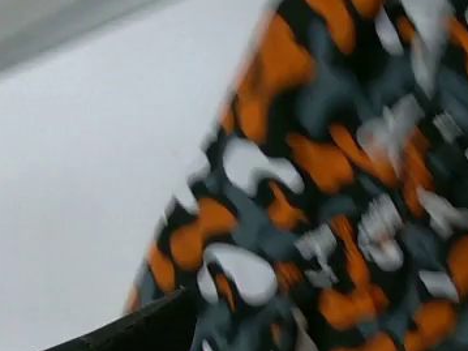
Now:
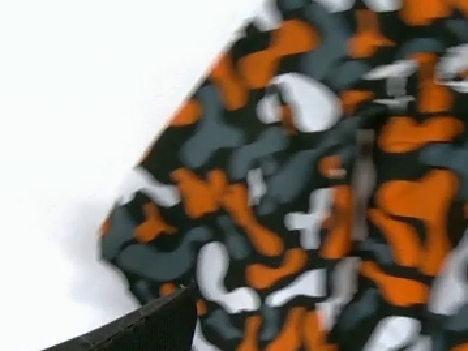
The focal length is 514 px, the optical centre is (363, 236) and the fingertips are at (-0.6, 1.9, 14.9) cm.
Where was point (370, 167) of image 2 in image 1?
[310, 342]
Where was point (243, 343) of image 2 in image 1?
out of view
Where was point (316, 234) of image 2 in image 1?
out of view
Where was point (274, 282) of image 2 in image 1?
out of view
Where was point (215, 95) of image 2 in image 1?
[153, 278]
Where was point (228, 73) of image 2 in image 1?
[162, 256]
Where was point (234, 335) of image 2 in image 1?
out of view
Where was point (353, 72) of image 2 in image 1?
[279, 241]
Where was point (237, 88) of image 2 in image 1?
[172, 269]
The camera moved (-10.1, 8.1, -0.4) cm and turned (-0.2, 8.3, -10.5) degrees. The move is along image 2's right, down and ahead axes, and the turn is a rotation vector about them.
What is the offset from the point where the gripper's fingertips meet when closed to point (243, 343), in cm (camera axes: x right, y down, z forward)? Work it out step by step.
Same point in image 1: out of view, so can't triangulate
Depth by eye: about 33.4 cm
Right of the camera = (x - centre x) * depth / focal length = (243 - 363) * 33.4 / 514 = -7.8 cm
Down from the camera = (y - centre y) * depth / focal length = (343 - 236) * 33.4 / 514 = 7.0 cm
Offset = (right, down, depth) - fingertips = (-7.8, 7.0, 33.4) - (-0.6, 1.9, 14.9) = (-7.2, 5.1, 18.5) cm
Between the fingers? no
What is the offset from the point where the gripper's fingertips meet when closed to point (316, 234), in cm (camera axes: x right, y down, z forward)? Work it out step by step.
Same point in image 1: out of view, so can't triangulate
Depth by eye: about 31.1 cm
Right of the camera = (x - centre x) * depth / focal length = (316 - 363) * 31.1 / 514 = -2.8 cm
Down from the camera = (y - centre y) * depth / focal length = (234 - 236) * 31.1 / 514 = -0.1 cm
Offset = (right, down, depth) - fingertips = (-2.8, -0.1, 31.1) - (-0.6, 1.9, 14.9) = (-2.2, -2.0, 16.2) cm
Between the fingers? no
